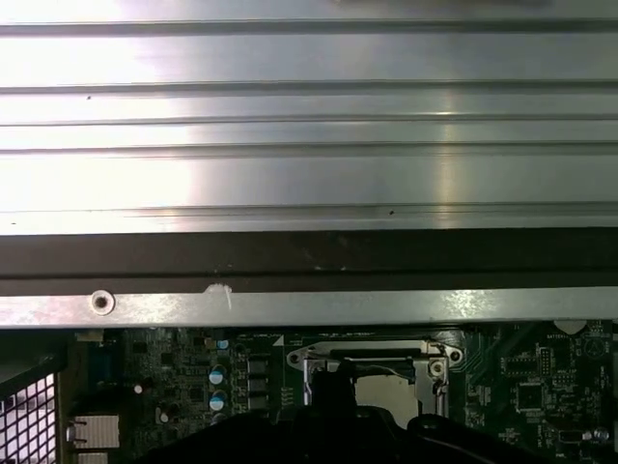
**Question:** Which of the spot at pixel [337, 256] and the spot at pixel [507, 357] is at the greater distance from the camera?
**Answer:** The spot at pixel [507, 357] is more distant.

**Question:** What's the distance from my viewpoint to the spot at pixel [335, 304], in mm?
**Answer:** Roughly 75 mm from the viewpoint.

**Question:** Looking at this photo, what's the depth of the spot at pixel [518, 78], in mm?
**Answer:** I'd estimate 248 mm.

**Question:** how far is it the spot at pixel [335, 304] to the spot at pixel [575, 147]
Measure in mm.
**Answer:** Roughly 262 mm in a straight line.

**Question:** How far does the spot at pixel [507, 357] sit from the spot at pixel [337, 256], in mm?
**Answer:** My estimate is 203 mm.

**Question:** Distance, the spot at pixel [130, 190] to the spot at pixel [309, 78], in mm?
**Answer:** I get 136 mm.

